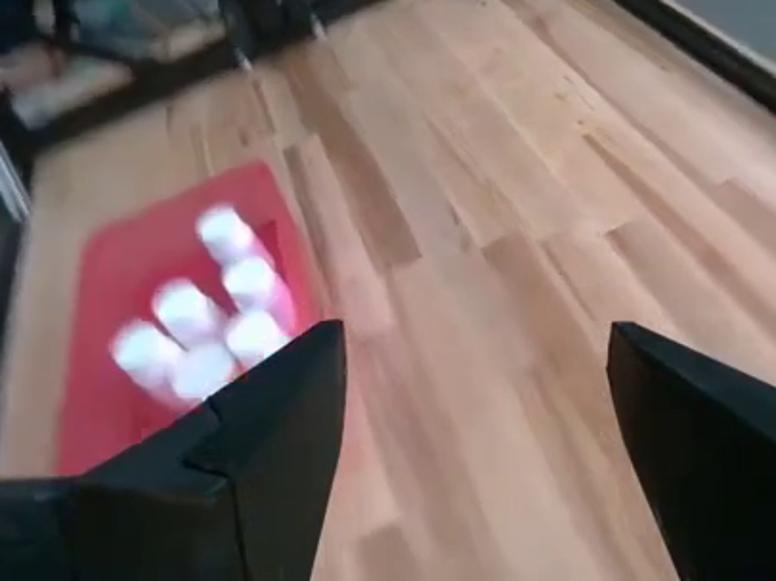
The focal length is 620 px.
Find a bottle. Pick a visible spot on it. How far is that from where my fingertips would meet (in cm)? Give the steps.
Where the fingertips would meet: at (486, 342), depth ~ 10.9 cm
Bottle: at (257, 335), depth ~ 42.8 cm
Forward = object depth - fingertip depth = 42.8 - 10.9 = 31.9 cm
Right of the fingertips ~ -12.8 cm
Down from the fingertips ~ 4.9 cm
Straight-line distance = sqrt(forward**2 + right**2 + down**2) = sqrt(31.9**2 + (-12.8)**2 + 4.9**2) = 34.7 cm
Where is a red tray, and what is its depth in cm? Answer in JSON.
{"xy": [146, 253], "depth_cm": 59.4}
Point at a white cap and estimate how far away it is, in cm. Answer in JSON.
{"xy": [146, 352], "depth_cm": 44.6}
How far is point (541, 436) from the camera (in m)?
0.401
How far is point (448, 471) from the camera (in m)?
0.404
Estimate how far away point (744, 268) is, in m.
0.436
